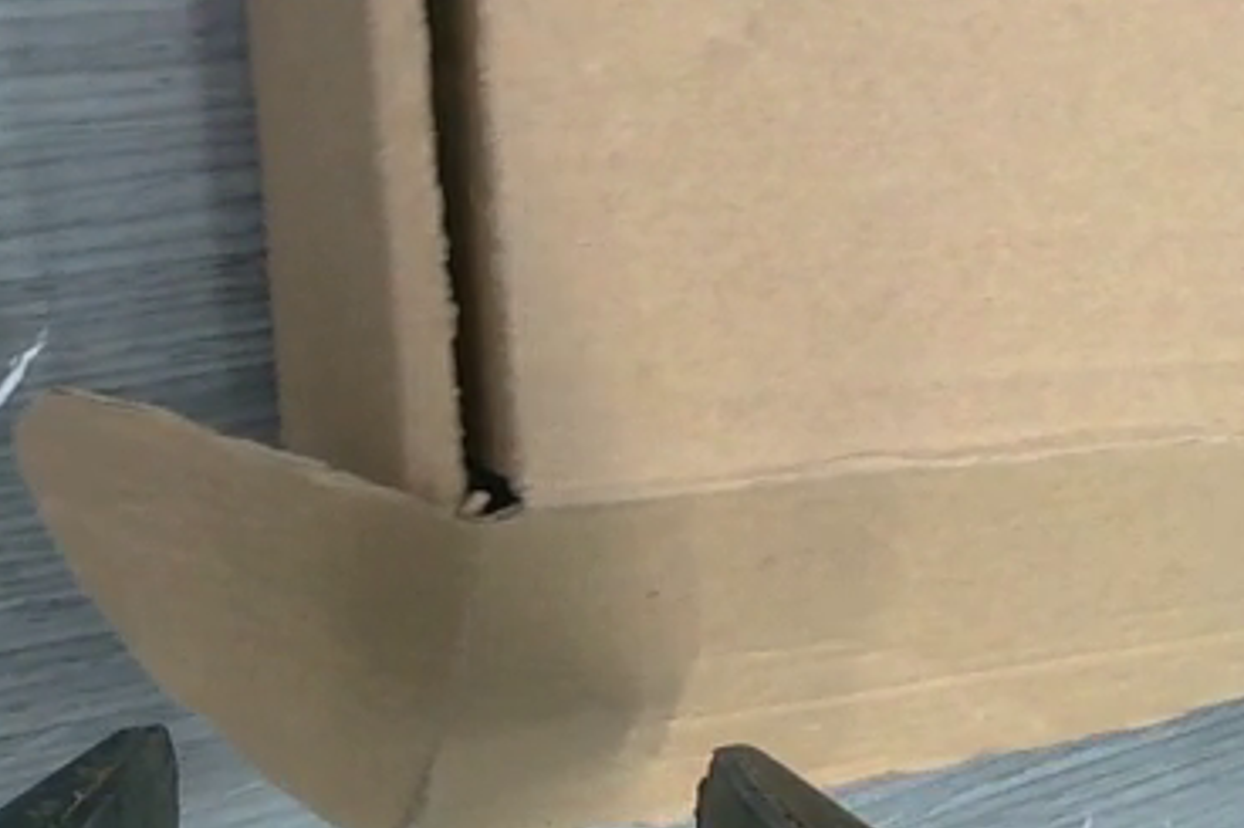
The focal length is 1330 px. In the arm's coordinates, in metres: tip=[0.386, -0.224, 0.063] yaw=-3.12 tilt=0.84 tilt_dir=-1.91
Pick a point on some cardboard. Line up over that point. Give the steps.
Cardboard: at (897, 261)
Going straight down, the gripper lands at: (425, 754)
Gap right in the picture ~ 0.045 m
Gap up in the picture ~ 0.055 m
Picture right, in the arm's axes = (cos(yaw), sin(yaw)) = (cos(-3.12), sin(-3.12)) = (-1.000, -0.022)
Picture up, in the arm's axes = (-sin(yaw), cos(yaw)) = (0.022, -1.000)
Move = gap right * picture right + gap up * picture up = 0.045 * (-1.000, -0.022) + 0.055 * (0.022, -1.000) = (-0.044, -0.056) m
New position = tip + move = (0.386, -0.224) + (-0.044, -0.056) = (0.342, -0.280) m
Distance to move = sqrt((-0.044)**2 + (-0.056)**2) = 0.071 m
Lined up before moving (within 0.02 m)? 0.071 >= 0.02, so no
